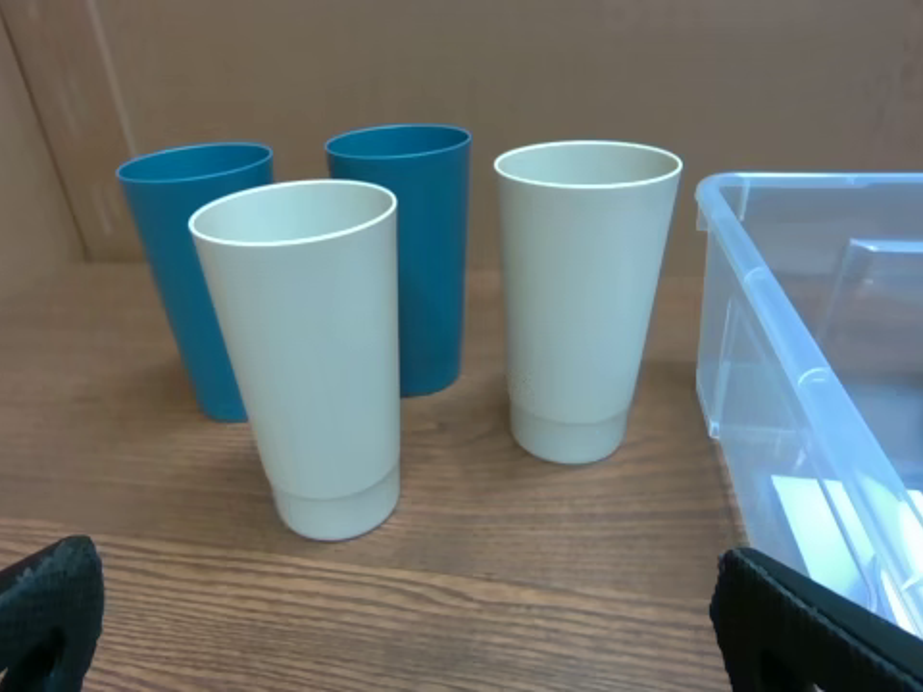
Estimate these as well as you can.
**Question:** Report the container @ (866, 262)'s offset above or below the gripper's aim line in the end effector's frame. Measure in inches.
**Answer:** 1.8 inches down

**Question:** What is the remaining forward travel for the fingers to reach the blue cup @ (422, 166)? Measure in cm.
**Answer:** 28.8 centimeters

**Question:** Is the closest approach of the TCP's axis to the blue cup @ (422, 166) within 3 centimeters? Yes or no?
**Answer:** yes

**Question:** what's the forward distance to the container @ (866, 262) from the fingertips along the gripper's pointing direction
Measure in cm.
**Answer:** 29.0 centimeters

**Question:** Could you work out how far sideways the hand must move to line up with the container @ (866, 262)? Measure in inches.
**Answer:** 10.8 inches right

